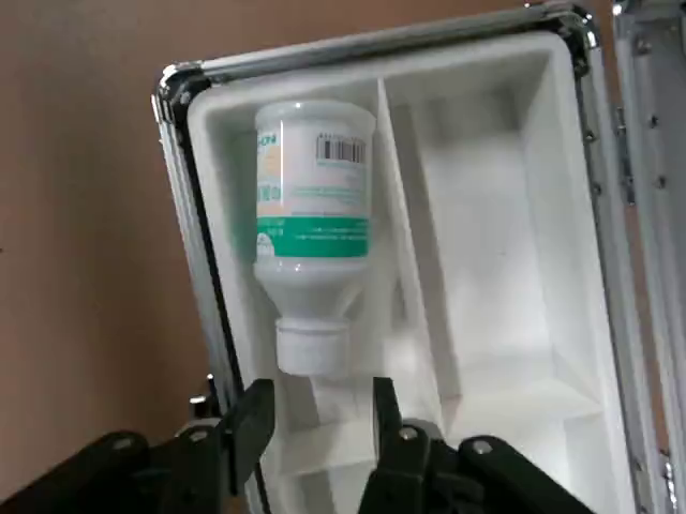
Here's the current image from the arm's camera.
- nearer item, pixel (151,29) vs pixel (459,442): pixel (459,442)
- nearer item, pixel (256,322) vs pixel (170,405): pixel (256,322)
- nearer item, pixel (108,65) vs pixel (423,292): pixel (423,292)
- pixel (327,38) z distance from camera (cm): 25.8
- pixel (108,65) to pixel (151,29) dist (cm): 3.5
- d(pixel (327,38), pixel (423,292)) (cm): 17.5
